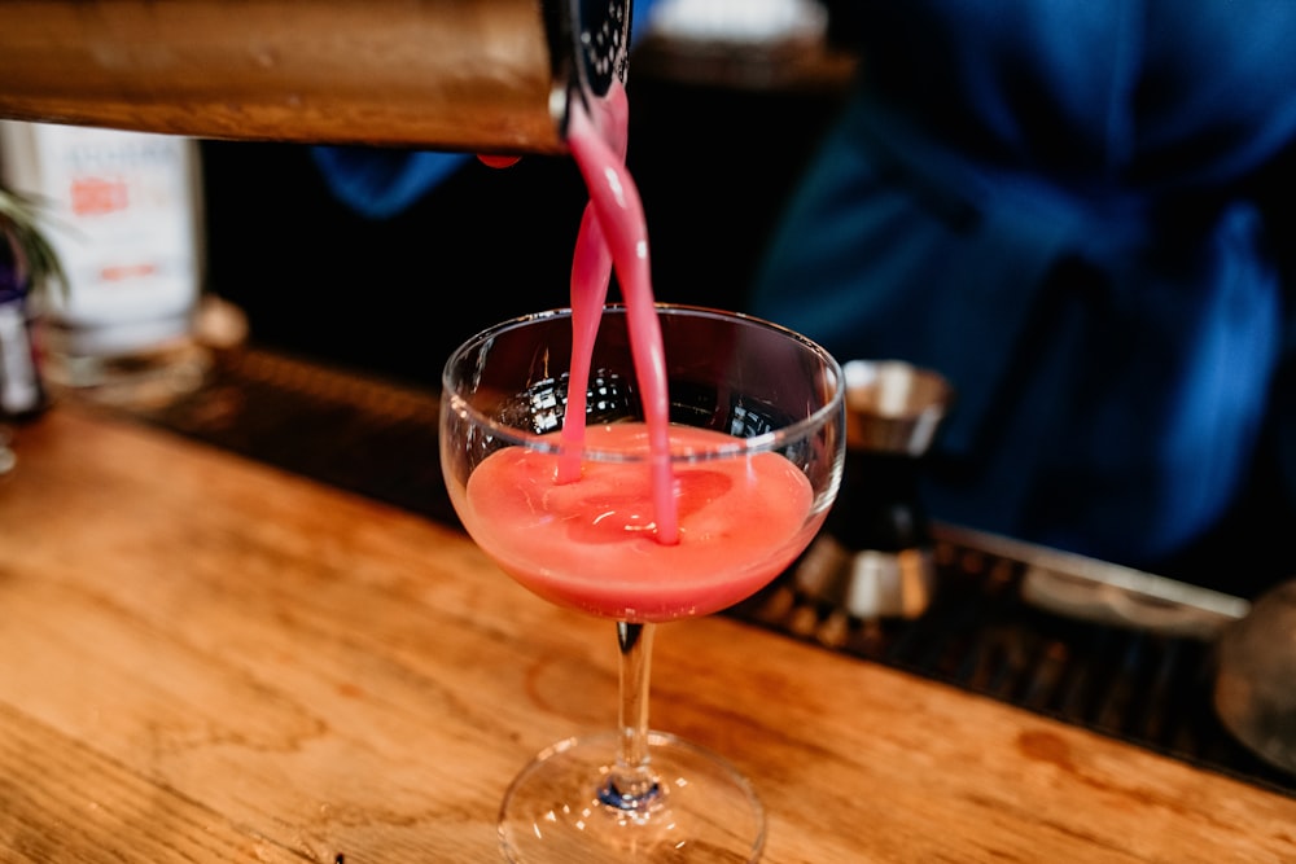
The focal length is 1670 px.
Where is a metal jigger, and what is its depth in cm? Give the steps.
Location: (879, 498)
Edge pixels: (861, 617), (900, 363)
Apparent span = sqrt((900 - 861)**2 + (617 - 363)**2) = 257 px
Actual span ~ 7.9 cm
Distance from the camera = focal length * actual span / apparent span = 1670 * 7.9 / 257 = 51.3 cm
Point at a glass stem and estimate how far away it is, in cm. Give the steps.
Location: (633, 724)
Edge pixels: (630, 810), (636, 625)
Apparent span = sqrt((636 - 630)**2 + (810 - 625)**2) = 185 px
Actual span ~ 4.9 cm
Distance from the camera = focal length * actual span / apparent span = 1670 * 4.9 / 185 = 44.2 cm
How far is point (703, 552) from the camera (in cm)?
40.3
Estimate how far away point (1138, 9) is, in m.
0.605
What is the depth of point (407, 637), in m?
0.491
